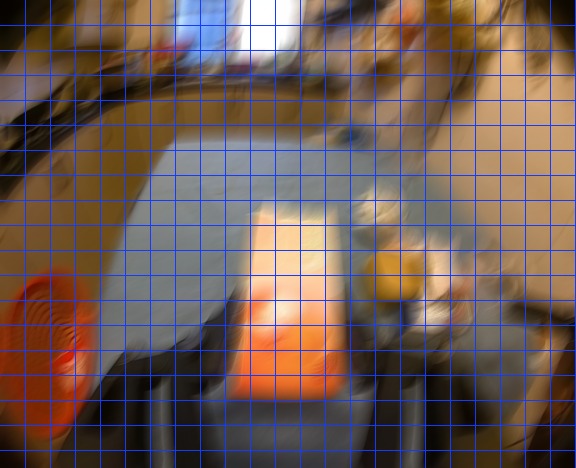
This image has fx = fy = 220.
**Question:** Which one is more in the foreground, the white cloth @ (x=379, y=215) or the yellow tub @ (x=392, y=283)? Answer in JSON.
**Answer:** {"estimate": "yellow tub"}

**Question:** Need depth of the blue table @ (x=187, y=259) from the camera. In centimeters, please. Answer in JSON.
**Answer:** {"estimate_cm": 22.0}

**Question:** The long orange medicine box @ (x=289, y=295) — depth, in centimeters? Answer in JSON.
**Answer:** {"estimate_cm": 10.7}

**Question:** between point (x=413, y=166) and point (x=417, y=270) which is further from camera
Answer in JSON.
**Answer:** {"estimate": "point (x=413, y=166)"}

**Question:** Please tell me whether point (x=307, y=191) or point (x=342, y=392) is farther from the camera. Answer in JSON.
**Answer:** {"estimate": "point (x=307, y=191)"}

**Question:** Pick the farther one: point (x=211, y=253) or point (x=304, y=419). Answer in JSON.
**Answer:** {"estimate": "point (x=211, y=253)"}

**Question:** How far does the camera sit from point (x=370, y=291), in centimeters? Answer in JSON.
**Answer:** {"estimate_cm": 21.3}

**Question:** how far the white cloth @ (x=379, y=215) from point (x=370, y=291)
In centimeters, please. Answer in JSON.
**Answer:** {"estimate_cm": 11.3}

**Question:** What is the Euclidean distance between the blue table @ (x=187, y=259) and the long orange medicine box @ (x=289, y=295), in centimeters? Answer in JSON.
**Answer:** {"estimate_cm": 15.6}

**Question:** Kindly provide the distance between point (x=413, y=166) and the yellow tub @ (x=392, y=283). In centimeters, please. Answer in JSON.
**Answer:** {"estimate_cm": 43.9}

